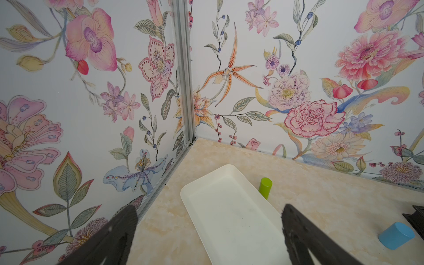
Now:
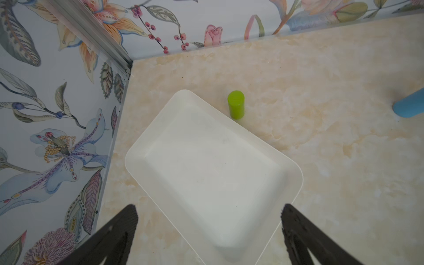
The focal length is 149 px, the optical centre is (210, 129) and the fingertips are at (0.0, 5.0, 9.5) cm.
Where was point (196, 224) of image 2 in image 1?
out of view
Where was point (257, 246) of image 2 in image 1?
out of view
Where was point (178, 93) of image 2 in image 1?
[227, 166]
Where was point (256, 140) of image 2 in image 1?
[277, 218]
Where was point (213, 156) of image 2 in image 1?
[240, 218]
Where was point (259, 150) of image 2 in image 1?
[276, 227]
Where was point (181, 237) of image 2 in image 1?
out of view
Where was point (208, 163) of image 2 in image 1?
[235, 221]
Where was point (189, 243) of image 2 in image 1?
out of view
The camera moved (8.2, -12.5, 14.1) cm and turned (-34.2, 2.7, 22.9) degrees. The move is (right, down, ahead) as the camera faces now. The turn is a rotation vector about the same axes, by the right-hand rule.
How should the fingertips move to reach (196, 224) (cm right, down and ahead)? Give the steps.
Same point in image 1: out of view, so can't triangulate
Depth ~ 26.2 cm
Right of the camera ~ -2.4 cm
Down from the camera ~ 15.8 cm
From the fingertips = (right, down, depth) - fingertips = (-2.4, 15.8, 26.2) - (0.0, 5.0, 9.5) = (-2.4, 10.8, 16.7) cm
Would the fingertips close on that exact spot? no
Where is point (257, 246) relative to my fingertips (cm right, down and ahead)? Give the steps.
Same point in image 1: out of view, so can't triangulate
Depth ~ 22.0 cm
Right of the camera ~ 7.1 cm
Down from the camera ~ 16.2 cm
From the fingertips = (right, down, depth) - fingertips = (7.1, 16.2, 22.0) - (0.0, 5.0, 9.5) = (7.1, 11.2, 12.5) cm
Would the fingertips close on that exact spot? no
